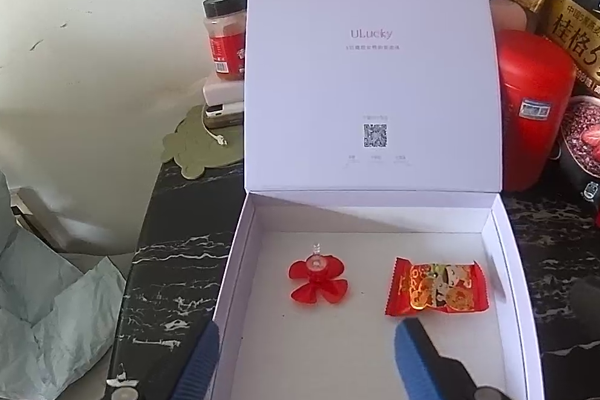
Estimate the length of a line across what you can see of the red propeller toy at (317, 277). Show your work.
Physical size: about 4.3 cm
Edge pixels: (293, 280), (342, 274)
Apparent size = sqrt((342 - 293)^2 + (280 - 274)^2) = 49 px
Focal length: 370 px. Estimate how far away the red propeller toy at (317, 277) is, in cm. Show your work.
Depth = focal length * physical size / apparent size = 370 * 4.3 / 49 = 32.5 cm
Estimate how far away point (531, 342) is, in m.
0.210
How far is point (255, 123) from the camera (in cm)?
31.2
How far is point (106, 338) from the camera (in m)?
0.573
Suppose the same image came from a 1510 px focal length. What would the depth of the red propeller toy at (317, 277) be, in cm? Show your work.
Depth = focal length * physical size / apparent size = 1510 * 4.3 / 49 = 132.5 cm
